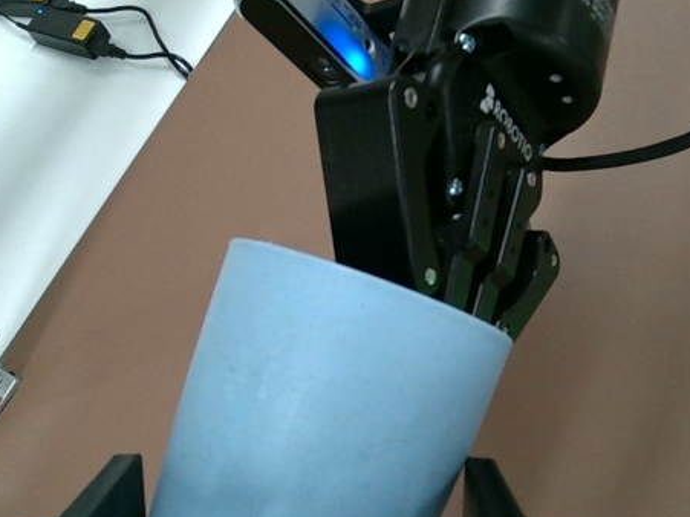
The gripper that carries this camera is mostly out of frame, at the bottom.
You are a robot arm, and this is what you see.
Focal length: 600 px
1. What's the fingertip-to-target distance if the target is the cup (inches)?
2 inches.
